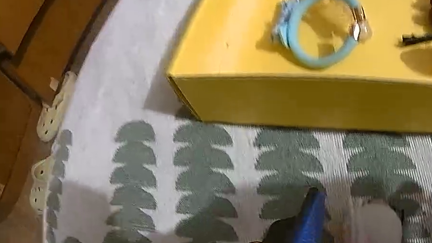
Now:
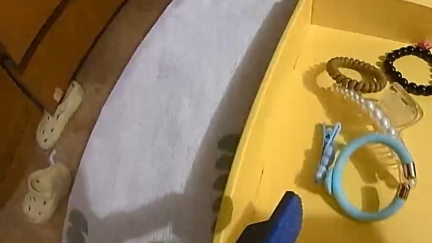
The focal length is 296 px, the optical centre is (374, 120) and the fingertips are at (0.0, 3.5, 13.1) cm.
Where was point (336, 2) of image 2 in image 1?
out of view
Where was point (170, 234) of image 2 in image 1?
[140, 111]
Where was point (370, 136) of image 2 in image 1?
out of view
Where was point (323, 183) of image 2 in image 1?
[279, 38]
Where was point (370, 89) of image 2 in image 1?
out of view
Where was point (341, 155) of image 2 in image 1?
[294, 12]
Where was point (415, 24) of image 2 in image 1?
out of view
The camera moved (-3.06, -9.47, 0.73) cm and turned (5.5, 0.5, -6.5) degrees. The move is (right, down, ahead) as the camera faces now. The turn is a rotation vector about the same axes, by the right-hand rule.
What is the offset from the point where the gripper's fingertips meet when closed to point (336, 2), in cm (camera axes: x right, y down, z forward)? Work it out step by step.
Same point in image 1: out of view, so can't triangulate
Estimated depth ≈ 28.9 cm
Right of the camera ≈ -4.0 cm
Down from the camera ≈ -12.3 cm
Offset = (right, down, depth) - fingertips = (-4.0, -12.3, 28.9) - (0.0, 3.5, 13.1) = (-4.0, -15.8, 15.8) cm
Would the fingertips close on that exact spot? no
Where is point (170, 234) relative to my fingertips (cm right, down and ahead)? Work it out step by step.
Same point in image 1: (140, 111)
Lens distortion: too large to triangulate
Estimated depth ≈ 16.9 cm
Right of the camera ≈ -15.1 cm
Down from the camera ≈ 8.4 cm
Offset = (right, down, depth) - fingertips = (-15.1, 8.4, 16.9) - (0.0, 3.5, 13.1) = (-15.1, 4.9, 3.8) cm
Would the fingertips close on that exact spot? no
